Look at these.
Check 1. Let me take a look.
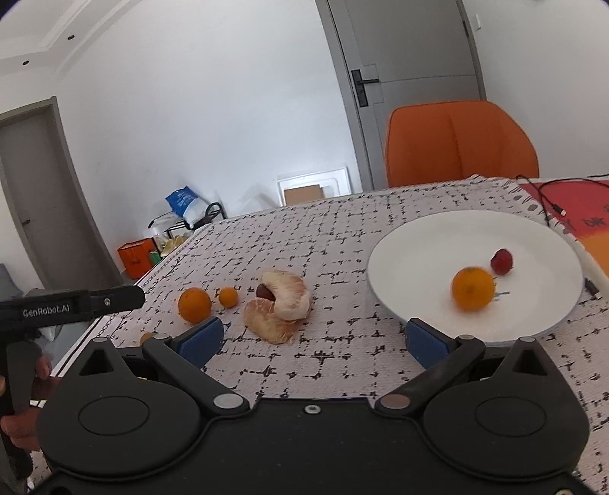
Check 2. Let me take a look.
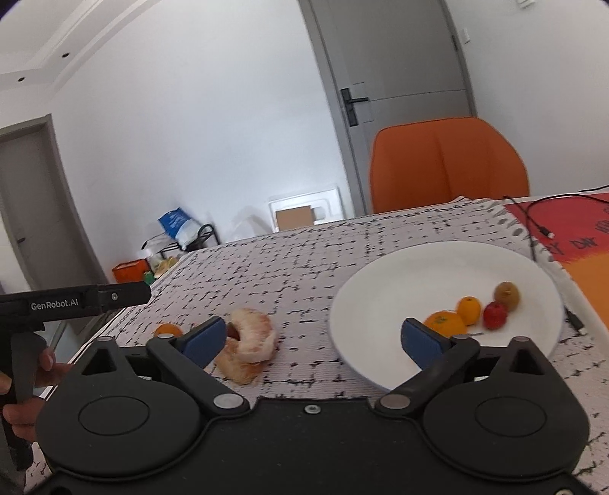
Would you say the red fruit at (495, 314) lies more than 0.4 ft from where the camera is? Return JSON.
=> {"estimate": true}
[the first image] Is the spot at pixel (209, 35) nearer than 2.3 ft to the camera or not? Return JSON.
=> {"estimate": false}
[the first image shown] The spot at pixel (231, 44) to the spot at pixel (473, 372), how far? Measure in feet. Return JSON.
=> {"estimate_ft": 7}
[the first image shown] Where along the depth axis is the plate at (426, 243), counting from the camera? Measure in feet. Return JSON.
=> {"estimate_ft": 1}
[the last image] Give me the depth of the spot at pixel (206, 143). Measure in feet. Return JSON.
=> {"estimate_ft": 6}
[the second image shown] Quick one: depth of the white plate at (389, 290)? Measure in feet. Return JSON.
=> {"estimate_ft": 1}
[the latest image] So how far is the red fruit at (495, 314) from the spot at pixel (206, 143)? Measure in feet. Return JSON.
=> {"estimate_ft": 6}
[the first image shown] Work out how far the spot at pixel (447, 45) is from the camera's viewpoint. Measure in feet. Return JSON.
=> {"estimate_ft": 4}
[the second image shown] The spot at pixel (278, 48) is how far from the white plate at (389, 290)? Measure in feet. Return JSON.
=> {"estimate_ft": 6}
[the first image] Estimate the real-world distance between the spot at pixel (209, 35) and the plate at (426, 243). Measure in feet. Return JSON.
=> {"estimate_ft": 7}
